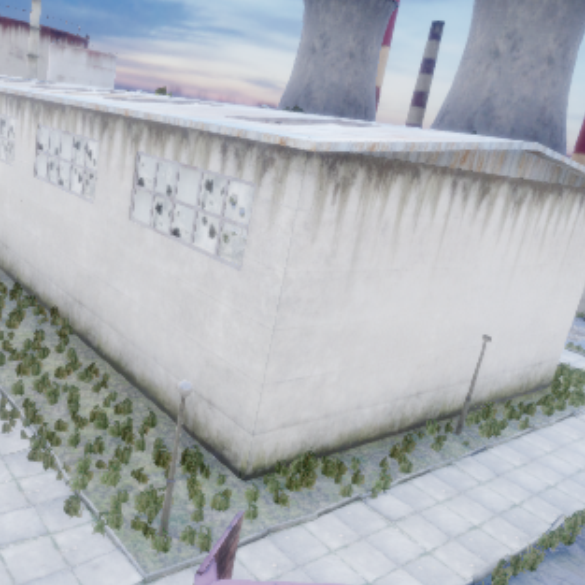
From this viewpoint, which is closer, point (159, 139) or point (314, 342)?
point (314, 342)

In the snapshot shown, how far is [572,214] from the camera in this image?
2201 centimetres

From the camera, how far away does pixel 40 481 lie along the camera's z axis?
41.5 feet

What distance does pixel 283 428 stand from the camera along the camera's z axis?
48.7 ft

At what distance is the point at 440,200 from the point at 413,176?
4.84ft

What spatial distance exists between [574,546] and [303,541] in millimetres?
6788

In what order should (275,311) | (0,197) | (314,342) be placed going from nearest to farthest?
1. (275,311)
2. (314,342)
3. (0,197)

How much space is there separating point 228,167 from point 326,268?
3360mm

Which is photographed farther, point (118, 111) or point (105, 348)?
point (105, 348)

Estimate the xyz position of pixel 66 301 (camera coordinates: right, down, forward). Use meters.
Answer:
(-8.50, 0.35, 21.45)

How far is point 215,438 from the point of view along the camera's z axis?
15.2 m

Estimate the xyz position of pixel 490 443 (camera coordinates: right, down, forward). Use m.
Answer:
(5.95, 4.67, 19.18)

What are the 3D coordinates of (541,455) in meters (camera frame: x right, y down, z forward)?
(7.54, 5.05, 19.49)

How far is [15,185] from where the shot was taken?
2469 cm

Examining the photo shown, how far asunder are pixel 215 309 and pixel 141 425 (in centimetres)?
376

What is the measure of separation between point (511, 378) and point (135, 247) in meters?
14.5

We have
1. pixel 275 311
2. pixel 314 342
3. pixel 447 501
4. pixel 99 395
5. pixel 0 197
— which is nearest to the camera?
pixel 275 311

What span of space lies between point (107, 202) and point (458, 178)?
416 inches

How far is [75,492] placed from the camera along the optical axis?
1252cm

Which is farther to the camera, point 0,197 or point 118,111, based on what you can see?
point 0,197

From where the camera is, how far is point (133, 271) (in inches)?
700

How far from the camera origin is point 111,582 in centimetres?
1037

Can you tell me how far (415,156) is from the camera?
49.2ft
